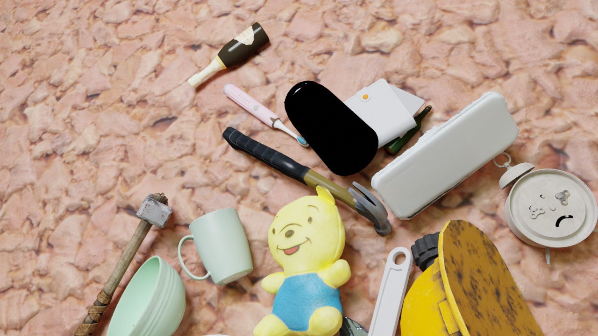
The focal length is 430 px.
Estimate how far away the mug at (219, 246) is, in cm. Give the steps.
Edge pixels: (202, 215), (225, 284)
Actual size across the line of sight ≈ 11.5 cm
Apparent size = √((225 - 202)² + (284 - 215)²) = 73 px
Depth = focal length × actual size / apparent size = 430 × 11.5 / 73 = 67.7 cm
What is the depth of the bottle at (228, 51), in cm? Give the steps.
Edge pixels: (191, 86), (264, 30)
Actual size across the line of sight ≈ 18.6 cm
Apparent size = √((264 - 191)² + (86 - 30)²) = 92 px
Depth = focal length × actual size / apparent size = 430 × 18.6 / 92 = 86.9 cm
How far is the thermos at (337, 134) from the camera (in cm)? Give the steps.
Edge pixels: (290, 89), (367, 165)
Actual size across the line of sight ≈ 17.6 cm
Apparent size = √((367 - 290)² + (165 - 89)²) = 108 px
Depth = focal length × actual size / apparent size = 430 × 17.6 / 108 = 70.1 cm
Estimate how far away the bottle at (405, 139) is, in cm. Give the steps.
Edge pixels: (385, 151), (431, 107)
Actual size across the line of sight ≈ 10.5 cm
Apparent size = √((431 - 385)² + (151 - 107)²) = 64 px
Depth = focal length × actual size / apparent size = 430 × 10.5 / 64 = 70.5 cm
